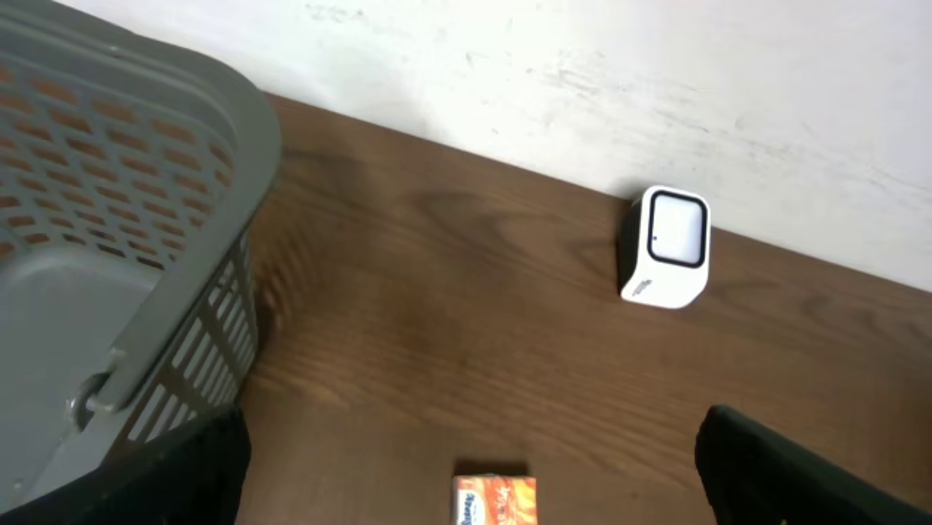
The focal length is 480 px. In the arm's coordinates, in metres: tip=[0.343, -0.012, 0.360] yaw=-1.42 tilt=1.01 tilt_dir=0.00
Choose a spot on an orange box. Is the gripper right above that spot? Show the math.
Orange box: pixel (497, 500)
Where the gripper would land: (366, 516)
Offset right in the picture ≈ 0.108 m
Offset up in the picture ≈ 0.012 m
Picture right, in the arm's axes = (cos(yaw), sin(yaw)) = (cos(-1.42), sin(-1.42)) = (0.150, -0.989)
Picture up, in the arm's axes = (-sin(yaw), cos(yaw)) = (0.989, 0.150)
Move = offset right × picture right + offset up × picture up = 0.108 × (0.150, -0.989) + 0.012 × (0.989, 0.150) = (0.028, -0.105) m
Target = tip + move = (0.343, -0.012) + (0.028, -0.105) = (0.371, -0.117) m
Distance to move = √(0.028² + (-0.105)²) = 0.109 m
Lined up (within 0.02 m)? 0.109 ≥ 0.02, so no
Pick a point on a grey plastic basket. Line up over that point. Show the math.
Grey plastic basket: pixel (140, 145)
Where the gripper would land: (366, 516)
Offset right in the picture ≈ -0.194 m
Offset up in the picture ≈ 0.222 m
Picture right, in the arm's axes = (cos(yaw), sin(yaw)) = (cos(-1.42), sin(-1.42)) = (0.150, -0.989)
Picture up, in the arm's axes = (-sin(yaw), cos(yaw)) = (0.989, 0.150)
Move = offset right × picture right + offset up × picture up = -0.194 × (0.150, -0.989) + 0.222 × (0.989, 0.150) = (0.190, 0.225) m
Target = tip + move = (0.343, -0.012) + (0.190, 0.225) = (0.533, 0.213) m
Distance to move = √(0.190² + 0.225²) = 0.294 m
Lined up before moving (within 0.02 m)? 0.294 ≥ 0.02, so no
